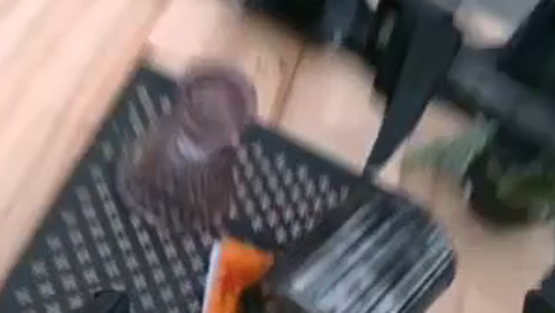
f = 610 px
distance from camera to the spot at pixel 496,112 (centimetres): 29.1
distance from camera to the spot at pixel 101,239 (centimetres): 31.9
distance from camera to the spot at pixel 332,254 (centimetres): 28.7
distance from camera to the spot at pixel 73,129 (centimetres): 50.4
